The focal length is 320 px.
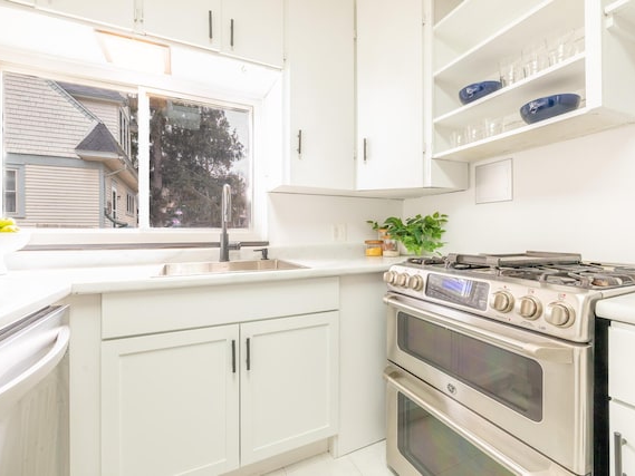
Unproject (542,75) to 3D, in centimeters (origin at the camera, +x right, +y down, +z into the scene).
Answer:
(85, -61, 115)

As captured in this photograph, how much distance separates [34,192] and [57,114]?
420mm

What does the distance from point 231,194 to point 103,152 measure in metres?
0.69

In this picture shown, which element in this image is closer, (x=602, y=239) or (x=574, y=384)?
(x=574, y=384)

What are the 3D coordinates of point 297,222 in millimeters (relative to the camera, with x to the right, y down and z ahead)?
(-123, -99, 2027)

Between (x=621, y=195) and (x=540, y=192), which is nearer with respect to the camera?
(x=621, y=195)

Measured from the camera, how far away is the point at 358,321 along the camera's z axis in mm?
1526

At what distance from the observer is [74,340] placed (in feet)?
3.53

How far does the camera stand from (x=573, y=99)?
1128mm

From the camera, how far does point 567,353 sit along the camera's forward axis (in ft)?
2.43

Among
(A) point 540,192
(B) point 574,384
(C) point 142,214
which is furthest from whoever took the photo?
(C) point 142,214

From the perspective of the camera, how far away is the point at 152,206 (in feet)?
6.08

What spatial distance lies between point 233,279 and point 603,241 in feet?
4.94

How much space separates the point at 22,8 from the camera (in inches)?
51.4

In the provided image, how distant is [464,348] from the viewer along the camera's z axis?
41.2 inches

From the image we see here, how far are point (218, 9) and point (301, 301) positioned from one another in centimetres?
145

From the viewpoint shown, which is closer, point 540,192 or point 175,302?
point 175,302

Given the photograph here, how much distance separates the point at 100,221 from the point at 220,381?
1128 millimetres

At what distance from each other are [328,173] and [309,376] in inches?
42.2

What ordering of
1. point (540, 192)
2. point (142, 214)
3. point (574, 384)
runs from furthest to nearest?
point (142, 214) → point (540, 192) → point (574, 384)

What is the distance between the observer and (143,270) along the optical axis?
1.46m

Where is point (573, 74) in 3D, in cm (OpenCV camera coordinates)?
(98, -63, 116)

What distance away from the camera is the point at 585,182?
1.30 metres
